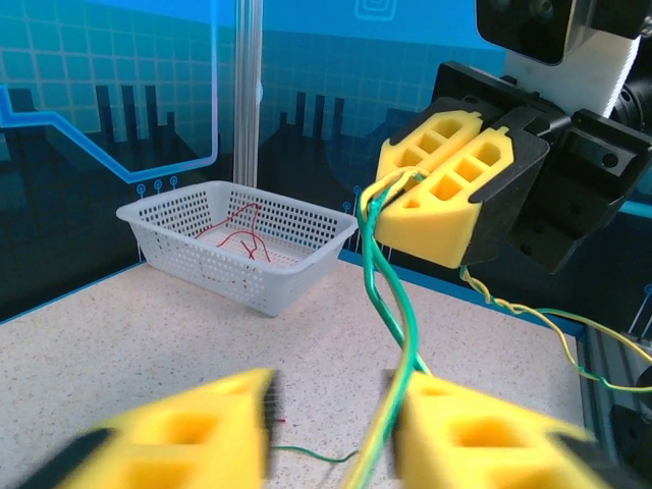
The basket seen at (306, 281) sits 0.623 m from the camera.
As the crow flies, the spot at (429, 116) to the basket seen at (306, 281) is 0.471 m.
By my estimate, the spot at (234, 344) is 0.534 m from the camera.
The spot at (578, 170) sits 0.169 m from the camera.
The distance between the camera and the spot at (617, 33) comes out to 0.134 m.
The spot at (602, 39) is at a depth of 0.147 m.
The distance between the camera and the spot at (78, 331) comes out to 0.523 m.
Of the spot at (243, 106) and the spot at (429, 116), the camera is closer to the spot at (429, 116).
